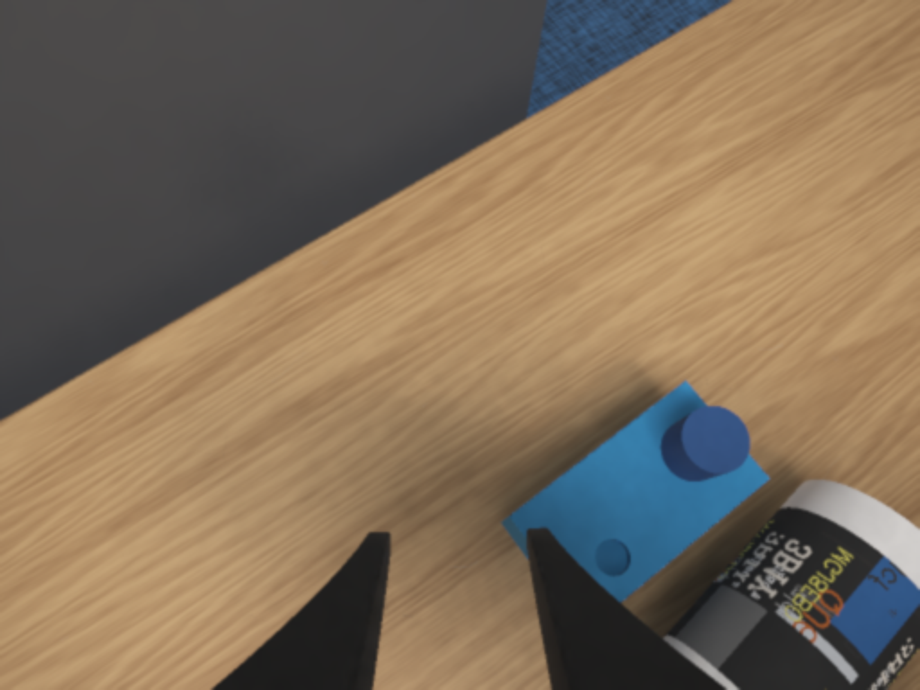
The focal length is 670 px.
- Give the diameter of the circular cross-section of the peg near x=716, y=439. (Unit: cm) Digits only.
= 2
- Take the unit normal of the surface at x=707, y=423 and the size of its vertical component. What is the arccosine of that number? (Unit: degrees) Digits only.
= 0
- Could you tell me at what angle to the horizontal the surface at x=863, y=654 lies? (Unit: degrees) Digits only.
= 15
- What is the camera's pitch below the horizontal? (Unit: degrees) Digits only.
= 72
